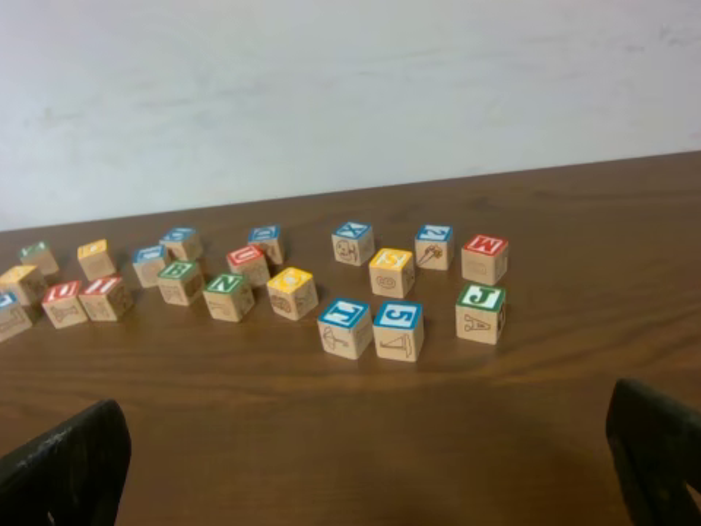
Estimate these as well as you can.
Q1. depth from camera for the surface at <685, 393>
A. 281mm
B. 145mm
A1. A

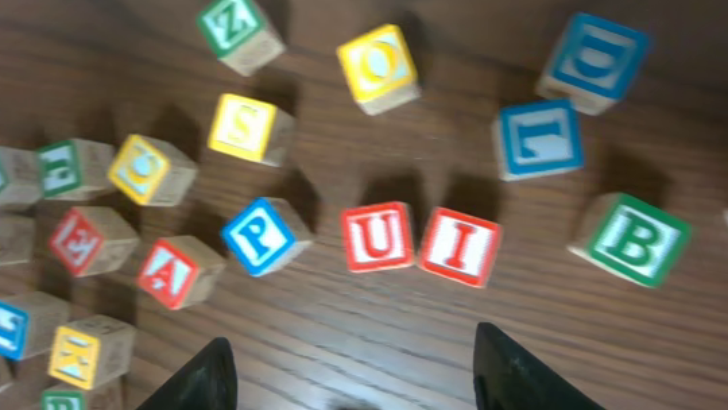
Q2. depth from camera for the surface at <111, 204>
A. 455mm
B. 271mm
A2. B

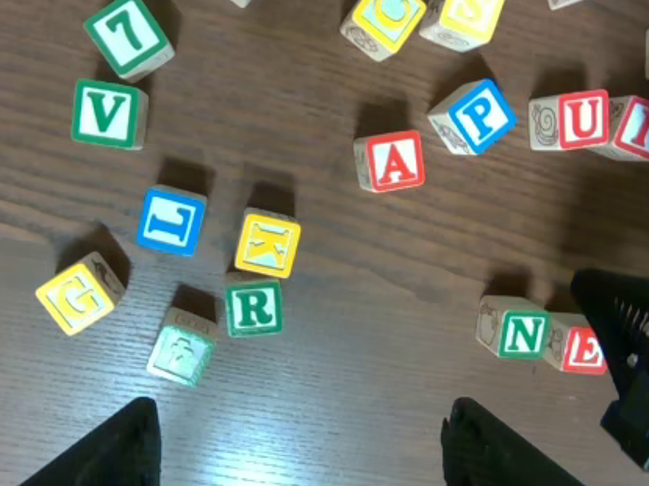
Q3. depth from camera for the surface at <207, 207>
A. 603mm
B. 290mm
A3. B

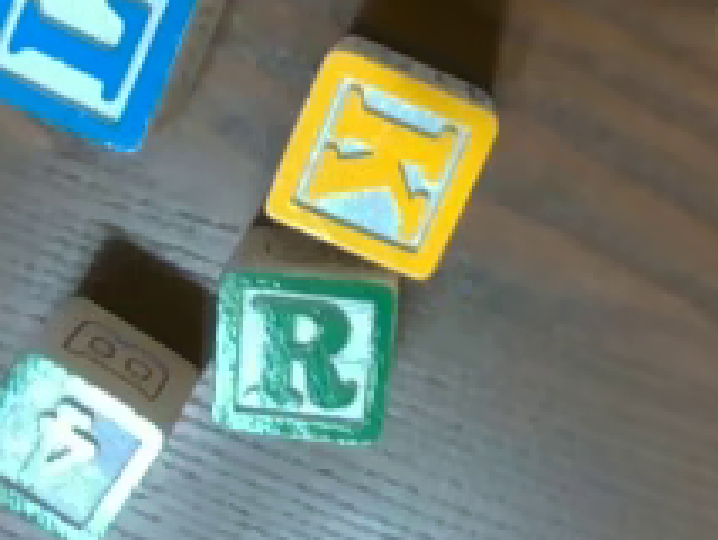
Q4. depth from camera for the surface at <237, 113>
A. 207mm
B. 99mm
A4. A

